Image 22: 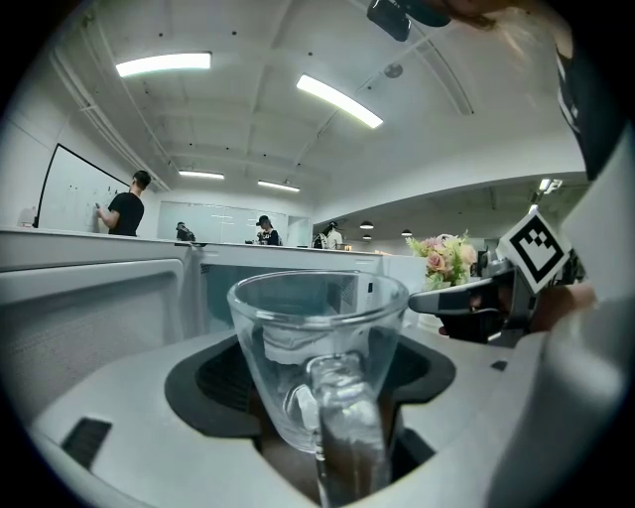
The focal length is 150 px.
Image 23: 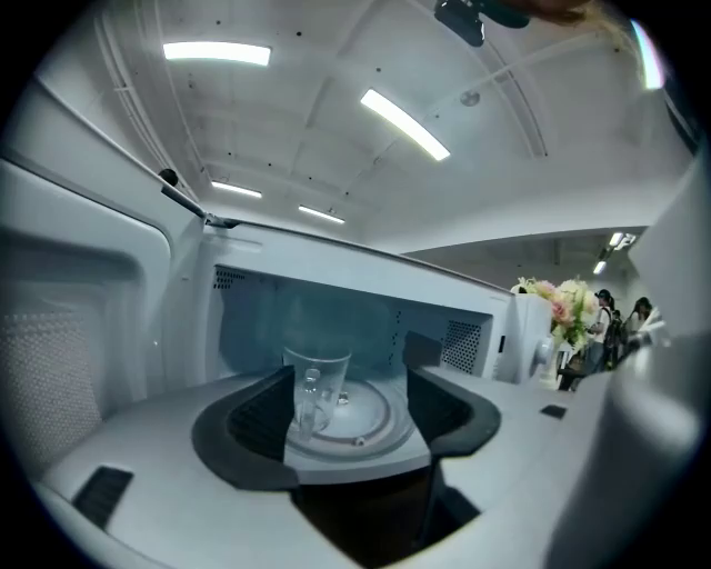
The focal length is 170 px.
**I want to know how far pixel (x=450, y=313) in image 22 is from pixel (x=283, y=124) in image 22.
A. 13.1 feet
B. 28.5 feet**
A

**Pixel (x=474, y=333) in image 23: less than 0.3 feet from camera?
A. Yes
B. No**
B

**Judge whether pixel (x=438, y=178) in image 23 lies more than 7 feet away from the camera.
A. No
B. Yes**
B

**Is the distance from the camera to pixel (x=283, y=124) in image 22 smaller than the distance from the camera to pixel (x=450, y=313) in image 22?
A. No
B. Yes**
A

